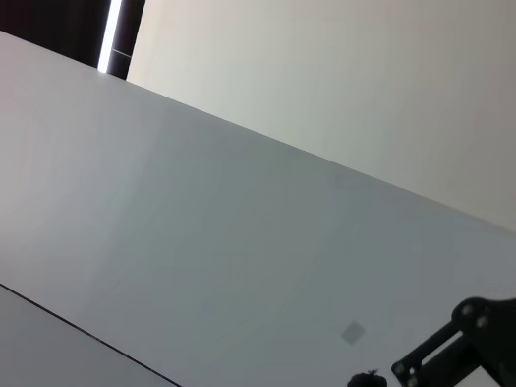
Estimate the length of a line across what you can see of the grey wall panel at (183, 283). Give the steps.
Physical size ≈ 35.3 cm
Edges: (151, 369), (244, 129)
Size in pixels = sqrt((244 - 151)^2 + (369 - 129)^2) = 257 px
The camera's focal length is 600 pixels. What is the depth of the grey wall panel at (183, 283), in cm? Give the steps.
Depth = focal length * physical size / size in pixels = 600 * 35.3 / 257 = 82.4 cm
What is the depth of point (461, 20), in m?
1.32
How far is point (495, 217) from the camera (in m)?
1.34
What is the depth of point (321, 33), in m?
1.43
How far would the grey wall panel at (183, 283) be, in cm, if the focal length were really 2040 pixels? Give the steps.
Depth = focal length * physical size / size in pixels = 2040 * 35.3 / 257 = 280.2 cm
